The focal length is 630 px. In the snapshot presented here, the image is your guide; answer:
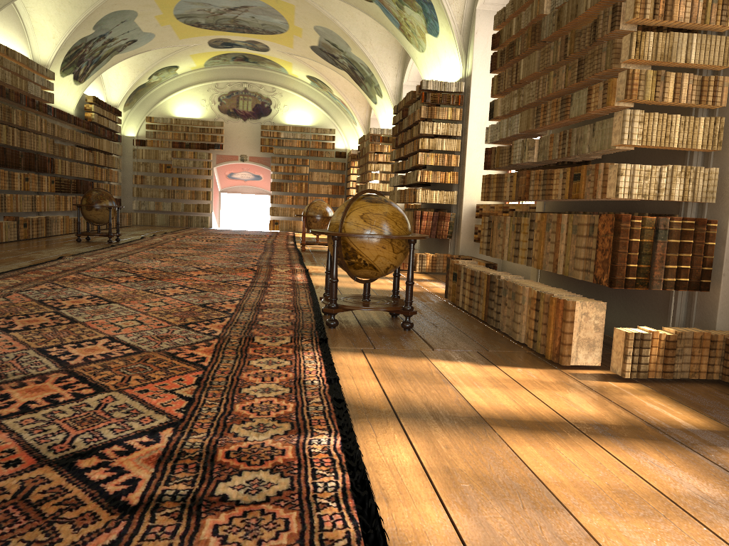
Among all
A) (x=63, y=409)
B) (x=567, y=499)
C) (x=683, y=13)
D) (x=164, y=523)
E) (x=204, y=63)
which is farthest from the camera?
(x=204, y=63)

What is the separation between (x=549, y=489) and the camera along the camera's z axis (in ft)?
9.44

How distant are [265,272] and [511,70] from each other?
5537 mm

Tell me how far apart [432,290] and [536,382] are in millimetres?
5379

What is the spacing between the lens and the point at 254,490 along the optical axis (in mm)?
2655

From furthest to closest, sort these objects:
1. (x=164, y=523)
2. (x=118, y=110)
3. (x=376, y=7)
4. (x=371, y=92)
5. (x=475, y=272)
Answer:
(x=118, y=110), (x=371, y=92), (x=376, y=7), (x=475, y=272), (x=164, y=523)

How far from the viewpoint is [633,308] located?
6.30 m

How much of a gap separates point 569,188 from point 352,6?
12714 mm

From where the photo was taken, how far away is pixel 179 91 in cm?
2870

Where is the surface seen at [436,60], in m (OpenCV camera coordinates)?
(1.65, -5.14, 14.42)

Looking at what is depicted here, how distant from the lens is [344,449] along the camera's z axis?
3.16 meters

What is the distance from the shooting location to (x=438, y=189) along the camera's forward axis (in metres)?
14.6

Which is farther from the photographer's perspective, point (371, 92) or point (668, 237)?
point (371, 92)

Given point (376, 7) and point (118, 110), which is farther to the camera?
point (118, 110)

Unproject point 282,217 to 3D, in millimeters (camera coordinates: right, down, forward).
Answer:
(-3903, -3252, 29963)

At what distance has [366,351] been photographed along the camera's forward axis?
547 centimetres

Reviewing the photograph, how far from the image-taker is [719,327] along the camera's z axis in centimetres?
523

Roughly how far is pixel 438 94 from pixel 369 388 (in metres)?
9.44

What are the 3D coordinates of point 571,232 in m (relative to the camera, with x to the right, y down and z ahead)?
(1.92, -0.50, 5.85)

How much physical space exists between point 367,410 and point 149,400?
4.30 ft

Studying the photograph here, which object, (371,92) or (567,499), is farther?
(371,92)

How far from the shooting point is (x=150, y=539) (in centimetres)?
223

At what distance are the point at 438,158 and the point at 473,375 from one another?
8461mm
